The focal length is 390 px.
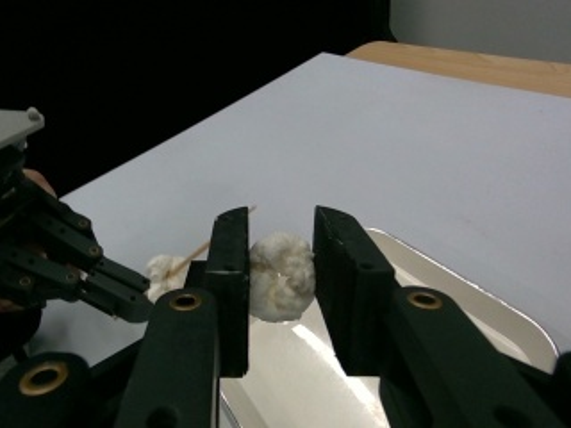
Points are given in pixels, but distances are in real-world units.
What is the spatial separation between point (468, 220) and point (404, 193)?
0.180ft

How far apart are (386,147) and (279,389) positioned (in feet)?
0.822

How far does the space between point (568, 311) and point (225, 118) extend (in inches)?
17.14

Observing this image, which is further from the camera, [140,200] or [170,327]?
[140,200]

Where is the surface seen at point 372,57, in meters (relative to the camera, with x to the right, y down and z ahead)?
(0.129, -0.235, 0.595)

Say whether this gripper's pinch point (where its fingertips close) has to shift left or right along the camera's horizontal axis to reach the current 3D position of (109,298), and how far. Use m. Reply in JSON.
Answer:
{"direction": "left", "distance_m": 0.094}

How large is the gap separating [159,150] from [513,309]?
0.446 metres

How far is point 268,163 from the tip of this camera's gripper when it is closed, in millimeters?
314

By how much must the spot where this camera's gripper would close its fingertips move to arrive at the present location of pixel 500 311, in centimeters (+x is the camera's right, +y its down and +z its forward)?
(11.6, 4.5, 10.4)

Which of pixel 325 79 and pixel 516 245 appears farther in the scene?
pixel 325 79

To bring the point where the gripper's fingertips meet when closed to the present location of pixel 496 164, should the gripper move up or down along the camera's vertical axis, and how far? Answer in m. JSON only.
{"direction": "up", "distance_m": 0.046}

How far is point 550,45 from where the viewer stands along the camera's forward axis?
0.932 m

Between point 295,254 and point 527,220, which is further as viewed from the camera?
point 527,220

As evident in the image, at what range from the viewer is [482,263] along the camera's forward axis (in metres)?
0.260

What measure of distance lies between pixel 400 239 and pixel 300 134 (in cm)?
22.0

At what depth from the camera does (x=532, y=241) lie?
0.863ft

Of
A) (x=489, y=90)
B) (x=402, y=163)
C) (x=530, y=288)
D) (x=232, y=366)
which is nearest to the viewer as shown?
(x=232, y=366)

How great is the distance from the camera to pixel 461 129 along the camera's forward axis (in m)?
0.372

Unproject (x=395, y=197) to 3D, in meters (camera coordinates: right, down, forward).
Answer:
(0.089, -0.014, 0.328)

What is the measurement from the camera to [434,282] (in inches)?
9.74

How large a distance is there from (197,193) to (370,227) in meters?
0.194

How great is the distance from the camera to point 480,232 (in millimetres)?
278

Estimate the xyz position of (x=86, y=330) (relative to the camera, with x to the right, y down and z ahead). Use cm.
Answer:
(-16.3, 9.6, 30.3)

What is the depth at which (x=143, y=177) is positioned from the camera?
1.551 feet

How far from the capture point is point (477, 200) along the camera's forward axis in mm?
301

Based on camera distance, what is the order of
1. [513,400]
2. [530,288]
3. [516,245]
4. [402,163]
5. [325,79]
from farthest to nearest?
[325,79], [402,163], [516,245], [530,288], [513,400]

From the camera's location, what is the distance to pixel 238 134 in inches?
19.37
